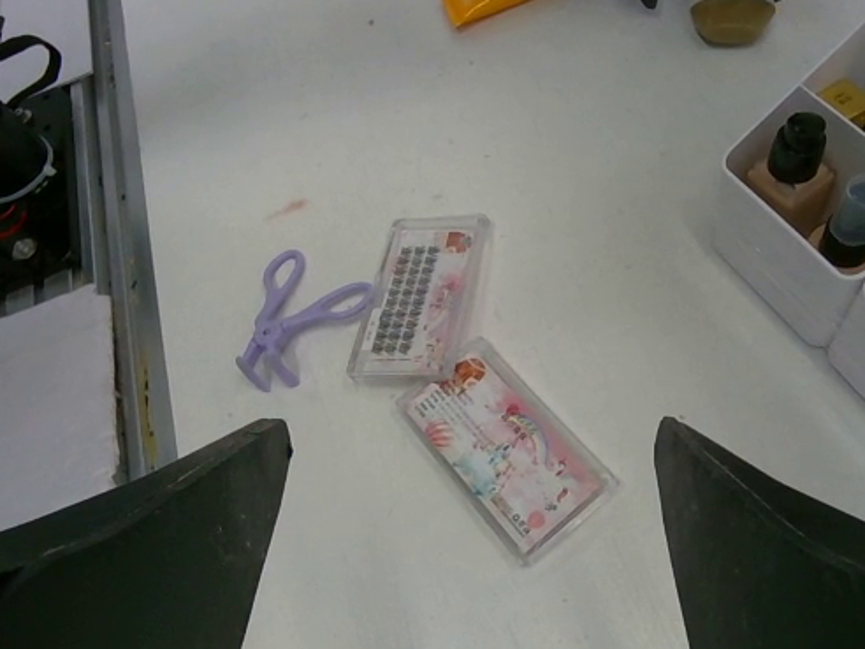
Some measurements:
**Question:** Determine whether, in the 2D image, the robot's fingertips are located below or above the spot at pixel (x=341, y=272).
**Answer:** Below

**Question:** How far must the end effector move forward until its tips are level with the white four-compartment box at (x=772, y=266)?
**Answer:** Approximately 18.1 centimeters

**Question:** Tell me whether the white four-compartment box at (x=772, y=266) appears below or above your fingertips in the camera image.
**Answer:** Above

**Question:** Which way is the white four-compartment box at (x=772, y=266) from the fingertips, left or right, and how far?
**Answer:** Right by 14.5 centimeters

